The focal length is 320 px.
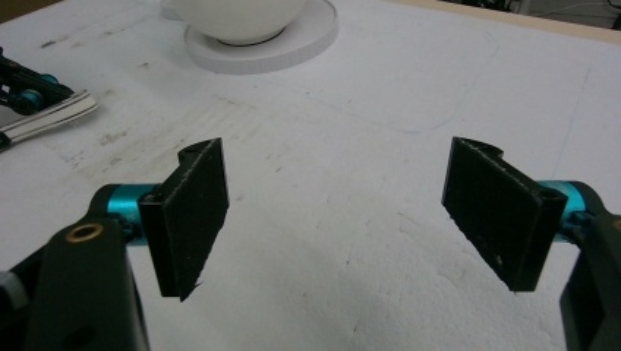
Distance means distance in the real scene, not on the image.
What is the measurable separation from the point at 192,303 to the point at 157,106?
19.0 cm

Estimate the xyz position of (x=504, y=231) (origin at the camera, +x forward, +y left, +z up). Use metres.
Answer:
(0.082, -0.051, -0.015)

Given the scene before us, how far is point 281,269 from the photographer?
0.552 feet

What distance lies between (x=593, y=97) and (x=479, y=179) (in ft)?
0.74

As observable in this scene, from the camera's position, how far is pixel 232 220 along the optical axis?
0.19 meters

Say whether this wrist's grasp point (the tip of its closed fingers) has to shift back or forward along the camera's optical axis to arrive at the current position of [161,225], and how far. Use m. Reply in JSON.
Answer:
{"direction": "back", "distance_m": 0.038}

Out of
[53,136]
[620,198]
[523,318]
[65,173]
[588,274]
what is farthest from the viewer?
[53,136]

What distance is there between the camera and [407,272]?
161mm

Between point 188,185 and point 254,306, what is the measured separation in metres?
0.10

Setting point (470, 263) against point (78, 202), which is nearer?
point (470, 263)

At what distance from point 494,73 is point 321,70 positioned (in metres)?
0.15

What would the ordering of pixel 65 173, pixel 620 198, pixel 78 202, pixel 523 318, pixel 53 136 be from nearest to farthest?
pixel 523 318 < pixel 620 198 < pixel 78 202 < pixel 65 173 < pixel 53 136

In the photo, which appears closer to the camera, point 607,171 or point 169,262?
point 169,262

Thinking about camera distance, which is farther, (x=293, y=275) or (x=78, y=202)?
(x=78, y=202)

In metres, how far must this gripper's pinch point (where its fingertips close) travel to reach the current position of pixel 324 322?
0.07

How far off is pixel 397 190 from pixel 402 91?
0.346ft

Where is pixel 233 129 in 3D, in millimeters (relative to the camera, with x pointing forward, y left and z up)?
(250, 60, 36)

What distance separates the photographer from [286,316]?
0.15m

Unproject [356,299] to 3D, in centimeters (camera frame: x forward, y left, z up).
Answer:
(15.5, -2.3, -6.1)

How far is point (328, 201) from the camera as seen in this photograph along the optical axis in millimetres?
195

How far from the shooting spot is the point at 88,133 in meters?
0.26

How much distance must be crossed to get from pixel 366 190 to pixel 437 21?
0.805 feet

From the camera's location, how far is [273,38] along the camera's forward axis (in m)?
0.31

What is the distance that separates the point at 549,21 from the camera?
326mm

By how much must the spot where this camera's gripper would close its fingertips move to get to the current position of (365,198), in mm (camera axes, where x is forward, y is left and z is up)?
(82, -25, -8)

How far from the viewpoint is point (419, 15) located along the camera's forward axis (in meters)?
0.35

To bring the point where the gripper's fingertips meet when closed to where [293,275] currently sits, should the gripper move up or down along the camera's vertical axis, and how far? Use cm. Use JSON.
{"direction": "down", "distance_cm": 4.6}
